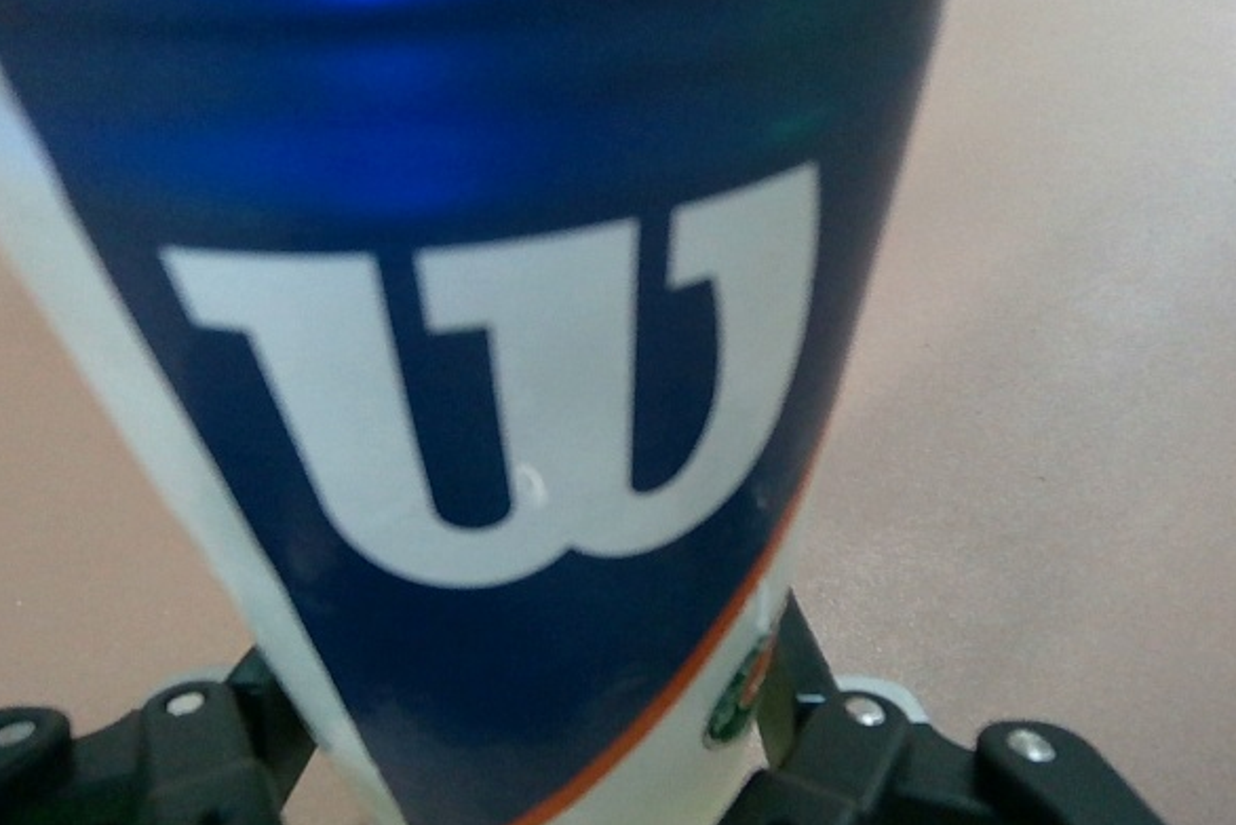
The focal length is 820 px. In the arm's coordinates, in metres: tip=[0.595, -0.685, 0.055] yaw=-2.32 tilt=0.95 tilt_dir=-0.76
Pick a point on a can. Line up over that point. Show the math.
Can: at (433, 169)
Spot straight below the gripper: (550, 645)
Offset right in the picture: about -0.004 m
Offset up in the picture: about -0.024 m, after correcting for the viewing angle (in raw pixels, the point is above the landing spot)
Picture right, in the arm's axes = (cos(yaw), sin(yaw)) = (cos(-2.32), sin(-2.32)) = (-0.681, -0.732)
Picture up, in the arm's axes = (-sin(yaw), cos(yaw)) = (0.732, -0.681)
Move = offset right * picture right + offset up * picture up = -0.004 * (-0.681, -0.732) + (-0.024) * (0.732, -0.681) = (-0.015, 0.019) m
Goal = tip + move = (0.595, -0.685) + (-0.015, 0.019) = (0.580, -0.666) m
Length of the move = sqrt((-0.015)^2 + 0.019^2) = 0.024 m
Lined up to begin with (within 0.02 m)? 0.024 >= 0.02, so no
